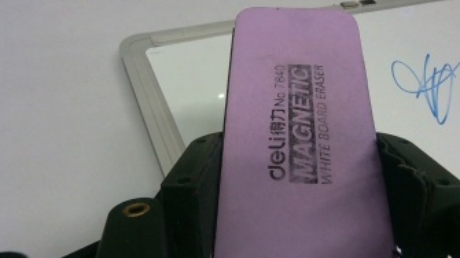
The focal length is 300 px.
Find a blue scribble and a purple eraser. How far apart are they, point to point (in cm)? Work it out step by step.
Blue scribble: pixel (437, 80), depth ≈ 26.4 cm
Purple eraser: pixel (304, 249), depth ≈ 8.1 cm
Difference in the image plane ≈ 16.4 cm
Depth difference = 26.4 − 8.1 = 18.3 cm
Total distance = √(difference in the image plane² + depth difference²) = √(16.4² + 18.3²) = 24.6 cm
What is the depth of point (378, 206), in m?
0.087
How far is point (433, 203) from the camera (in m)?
0.070
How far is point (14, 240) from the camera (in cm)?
14.5
